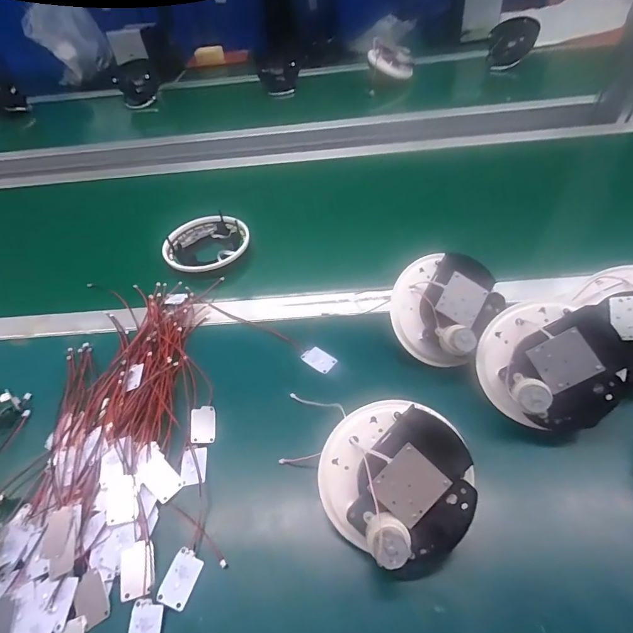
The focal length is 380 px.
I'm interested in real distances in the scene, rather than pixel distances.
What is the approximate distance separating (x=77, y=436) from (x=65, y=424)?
0.089 ft

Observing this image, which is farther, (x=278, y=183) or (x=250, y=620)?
(x=278, y=183)

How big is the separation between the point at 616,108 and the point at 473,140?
16.05 inches

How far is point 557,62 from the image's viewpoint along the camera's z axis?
1.198 meters

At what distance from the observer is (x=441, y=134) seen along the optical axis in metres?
1.217

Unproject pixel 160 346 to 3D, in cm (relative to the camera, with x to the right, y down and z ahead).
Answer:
(-19.1, 3.7, 46.9)

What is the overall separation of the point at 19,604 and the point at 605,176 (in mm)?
1165

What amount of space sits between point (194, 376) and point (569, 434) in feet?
1.303

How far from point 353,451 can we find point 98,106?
1.499 meters

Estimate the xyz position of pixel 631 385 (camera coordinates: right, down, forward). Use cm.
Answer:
(29.7, 6.5, 35.1)

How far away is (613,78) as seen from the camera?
0.785 metres

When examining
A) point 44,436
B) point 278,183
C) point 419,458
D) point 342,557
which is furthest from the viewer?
point 278,183

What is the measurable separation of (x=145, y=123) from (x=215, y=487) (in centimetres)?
126.2

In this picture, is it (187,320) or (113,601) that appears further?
(187,320)

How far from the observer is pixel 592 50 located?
3.594ft

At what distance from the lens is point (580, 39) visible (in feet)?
3.664

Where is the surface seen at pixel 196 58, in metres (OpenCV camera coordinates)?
(-0.411, -0.882, 1.306)

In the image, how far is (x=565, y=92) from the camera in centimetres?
122.6

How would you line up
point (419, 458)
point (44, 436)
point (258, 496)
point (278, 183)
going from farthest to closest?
1. point (278, 183)
2. point (44, 436)
3. point (258, 496)
4. point (419, 458)

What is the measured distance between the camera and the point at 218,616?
0.304 meters

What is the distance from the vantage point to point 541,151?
981 mm

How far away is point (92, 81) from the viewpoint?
1.259 metres

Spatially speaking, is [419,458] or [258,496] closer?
[419,458]
